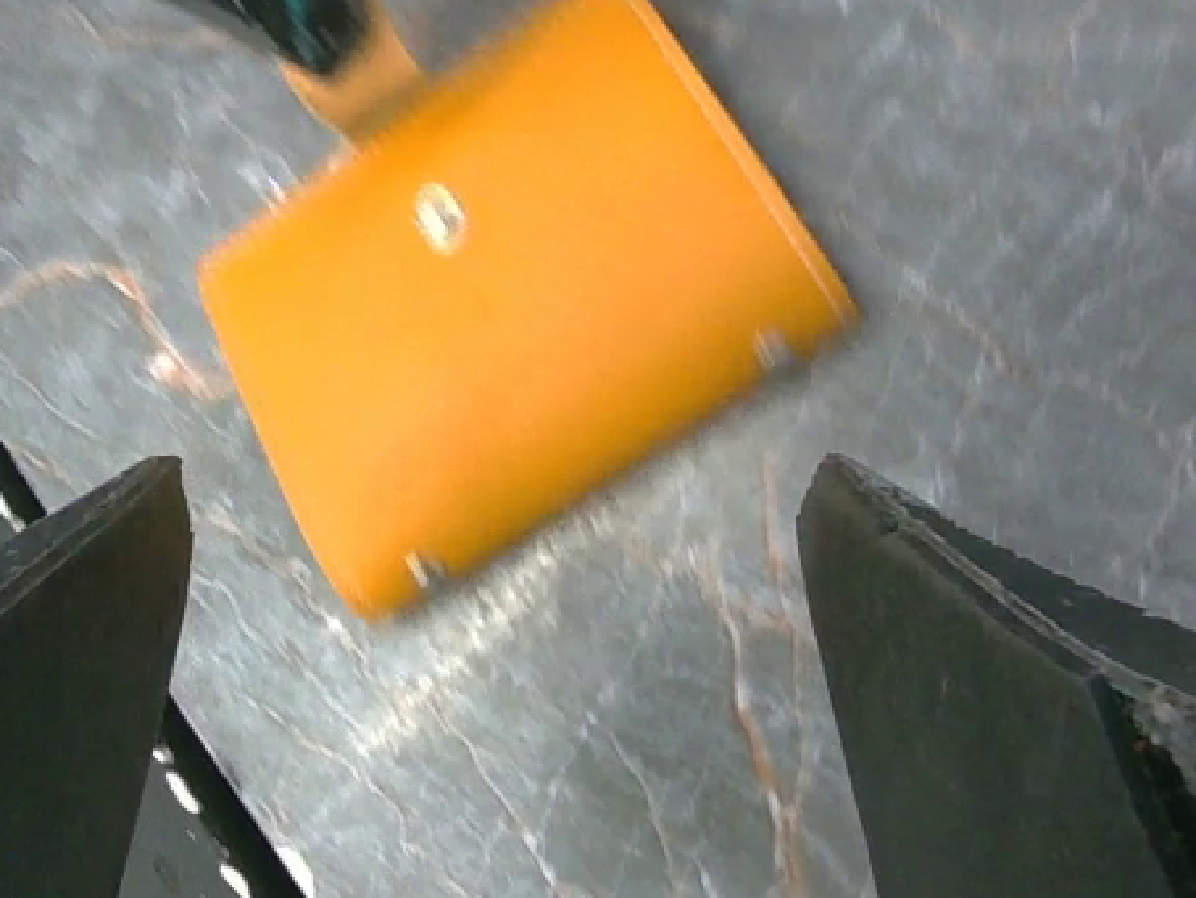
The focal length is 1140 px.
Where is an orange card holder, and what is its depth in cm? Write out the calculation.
Location: (522, 290)
Edge pixels: (268, 456), (740, 134)
Size in the image = √((740 − 268)² + (456 − 134)²) = 571 px
Actual size ≈ 10.4 cm
Distance from the camera = focal length × actual size / size in the image = 1140 × 10.4 / 571 = 20.8 cm
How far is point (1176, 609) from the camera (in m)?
0.169
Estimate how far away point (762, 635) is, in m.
0.191
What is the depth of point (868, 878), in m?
0.177
